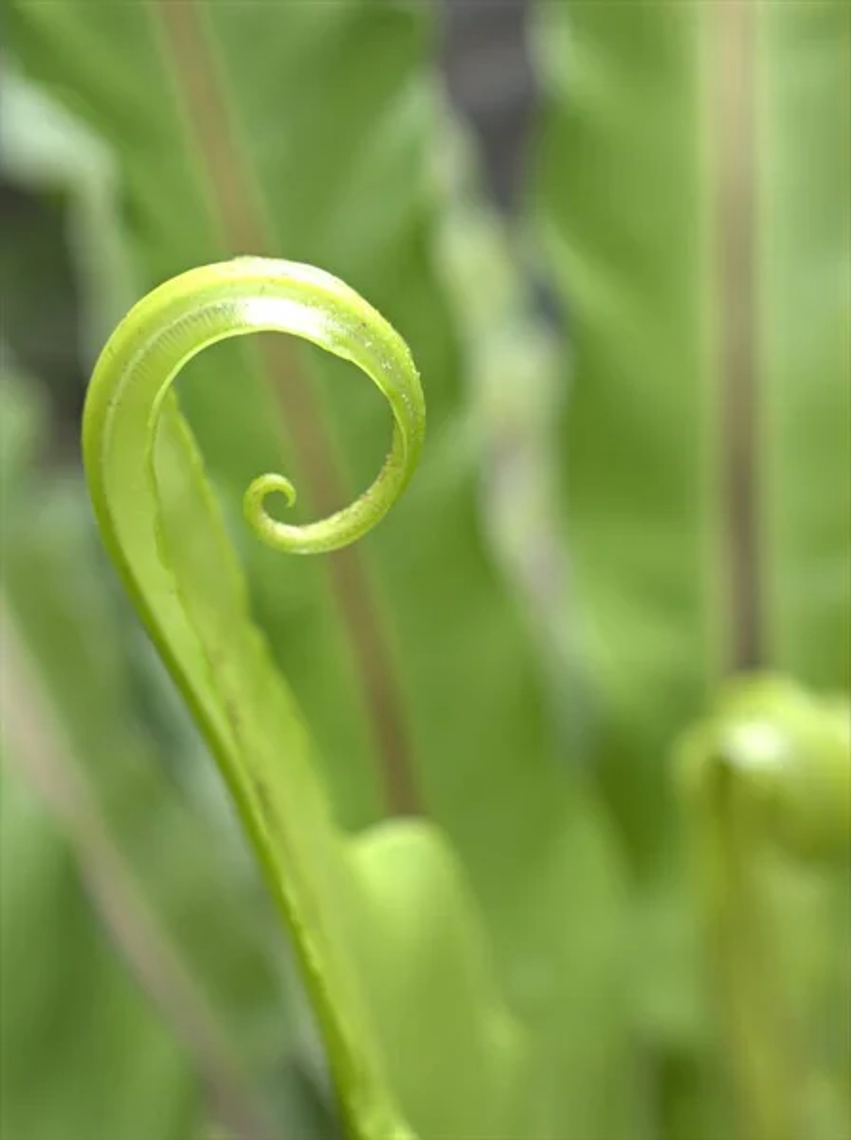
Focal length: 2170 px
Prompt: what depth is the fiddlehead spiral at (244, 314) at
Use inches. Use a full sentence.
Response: The fiddlehead spiral at (244, 314) appears at a camera distance of 10.3 in.

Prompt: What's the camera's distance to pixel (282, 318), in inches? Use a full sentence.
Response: The distance from the camera to pixel (282, 318) is 10.2 in.

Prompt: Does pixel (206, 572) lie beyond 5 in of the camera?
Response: Yes

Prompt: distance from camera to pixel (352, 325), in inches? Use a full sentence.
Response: The photo places pixel (352, 325) at a depth of 10.2 in.

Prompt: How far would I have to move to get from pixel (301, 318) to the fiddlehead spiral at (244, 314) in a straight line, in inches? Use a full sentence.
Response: The Euclidean distance from pixel (301, 318) to the fiddlehead spiral at (244, 314) measures 0.3 in.

